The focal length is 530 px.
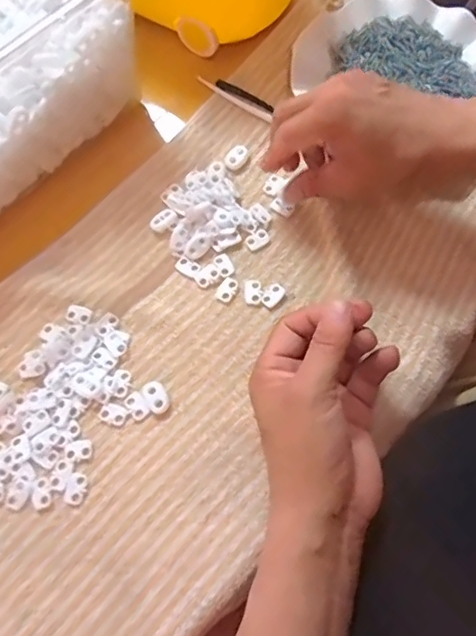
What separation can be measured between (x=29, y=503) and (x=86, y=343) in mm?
107

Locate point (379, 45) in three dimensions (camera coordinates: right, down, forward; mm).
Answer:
(126, -242, 445)

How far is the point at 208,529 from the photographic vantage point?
0.357m

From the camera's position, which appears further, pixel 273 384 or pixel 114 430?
pixel 114 430

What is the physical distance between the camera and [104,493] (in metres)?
0.368

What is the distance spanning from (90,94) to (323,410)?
292mm

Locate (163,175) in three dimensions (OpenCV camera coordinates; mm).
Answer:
(-61, -117, 434)

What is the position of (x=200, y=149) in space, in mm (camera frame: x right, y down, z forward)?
(-32, -142, 441)

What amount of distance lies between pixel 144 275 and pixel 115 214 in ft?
0.195

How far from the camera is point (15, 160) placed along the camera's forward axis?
39.0 cm

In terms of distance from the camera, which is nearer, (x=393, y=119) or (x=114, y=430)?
(x=393, y=119)

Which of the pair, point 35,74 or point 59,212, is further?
point 59,212

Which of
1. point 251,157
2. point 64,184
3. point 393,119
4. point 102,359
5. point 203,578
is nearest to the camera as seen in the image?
point 393,119

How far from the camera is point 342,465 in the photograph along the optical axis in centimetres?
28.9

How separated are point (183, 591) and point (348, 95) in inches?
12.59

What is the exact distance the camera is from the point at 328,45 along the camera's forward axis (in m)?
0.448

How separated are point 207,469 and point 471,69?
0.392 meters

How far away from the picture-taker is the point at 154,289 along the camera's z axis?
40.6 centimetres

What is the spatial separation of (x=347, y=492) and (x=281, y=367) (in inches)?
3.14

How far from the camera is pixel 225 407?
1.236ft

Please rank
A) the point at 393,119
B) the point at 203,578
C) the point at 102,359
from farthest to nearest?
the point at 102,359 > the point at 203,578 > the point at 393,119

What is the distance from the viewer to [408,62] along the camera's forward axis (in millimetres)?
445

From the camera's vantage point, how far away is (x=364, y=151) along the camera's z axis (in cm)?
32.6
